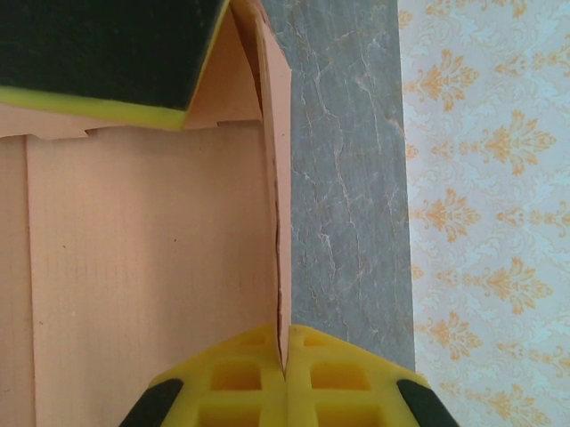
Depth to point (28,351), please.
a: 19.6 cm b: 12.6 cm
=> b
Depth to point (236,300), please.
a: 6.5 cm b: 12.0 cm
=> b
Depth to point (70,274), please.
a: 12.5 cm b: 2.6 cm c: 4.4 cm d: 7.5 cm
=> a
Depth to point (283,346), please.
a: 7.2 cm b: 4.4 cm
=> a
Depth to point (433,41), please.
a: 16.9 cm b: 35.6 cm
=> b
